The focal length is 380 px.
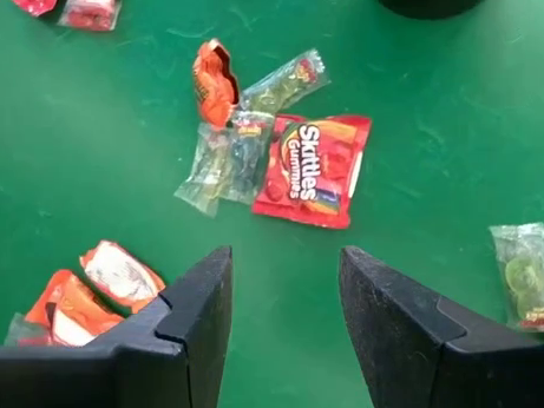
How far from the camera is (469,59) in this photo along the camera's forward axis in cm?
31.1

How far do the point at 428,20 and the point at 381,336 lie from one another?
32.2 centimetres

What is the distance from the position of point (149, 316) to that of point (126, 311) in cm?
27.5

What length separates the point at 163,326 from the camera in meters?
0.06

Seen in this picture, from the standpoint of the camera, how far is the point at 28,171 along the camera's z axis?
1.180 feet

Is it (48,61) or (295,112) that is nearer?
(295,112)

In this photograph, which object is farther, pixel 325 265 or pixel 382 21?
pixel 382 21

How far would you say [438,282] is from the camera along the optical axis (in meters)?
0.28

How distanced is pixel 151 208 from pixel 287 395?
18.6 centimetres

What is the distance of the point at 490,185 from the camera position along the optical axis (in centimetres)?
29.0

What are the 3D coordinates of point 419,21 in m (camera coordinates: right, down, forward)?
(0.124, -0.153, 0.324)

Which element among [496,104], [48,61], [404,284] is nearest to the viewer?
[404,284]

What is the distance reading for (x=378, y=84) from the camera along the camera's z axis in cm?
32.0

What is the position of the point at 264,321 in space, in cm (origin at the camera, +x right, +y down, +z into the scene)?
(-0.6, 9.1, 29.7)

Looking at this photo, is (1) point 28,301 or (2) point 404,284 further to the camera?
(1) point 28,301

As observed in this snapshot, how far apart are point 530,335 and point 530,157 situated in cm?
12.7

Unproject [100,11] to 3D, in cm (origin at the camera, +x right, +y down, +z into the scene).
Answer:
(-16.8, -18.9, 36.8)

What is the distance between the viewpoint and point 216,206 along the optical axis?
320 millimetres

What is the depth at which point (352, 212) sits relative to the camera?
0.30 metres

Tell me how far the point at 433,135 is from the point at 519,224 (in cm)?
9.0

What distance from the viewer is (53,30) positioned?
388mm

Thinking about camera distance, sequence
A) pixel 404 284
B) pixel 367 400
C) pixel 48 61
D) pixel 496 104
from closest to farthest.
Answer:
pixel 404 284, pixel 367 400, pixel 496 104, pixel 48 61

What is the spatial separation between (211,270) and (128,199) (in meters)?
0.28
